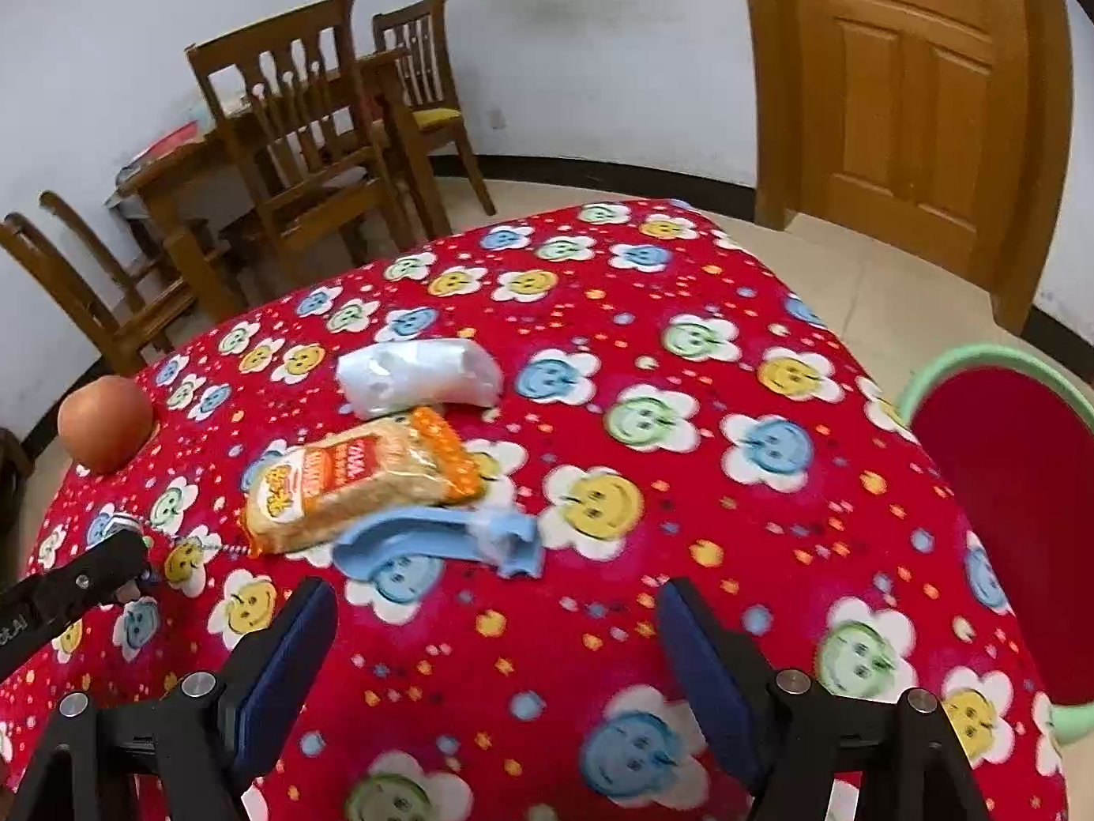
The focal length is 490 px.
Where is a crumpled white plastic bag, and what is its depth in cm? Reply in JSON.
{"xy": [417, 378], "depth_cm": 20.0}
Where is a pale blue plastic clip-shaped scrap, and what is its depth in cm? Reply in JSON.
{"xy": [432, 535], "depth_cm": 17.0}
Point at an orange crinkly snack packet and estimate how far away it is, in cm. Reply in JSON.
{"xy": [362, 481], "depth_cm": 17.3}
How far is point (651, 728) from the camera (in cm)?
11.6
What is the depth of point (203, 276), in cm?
94.9
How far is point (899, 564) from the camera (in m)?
0.120
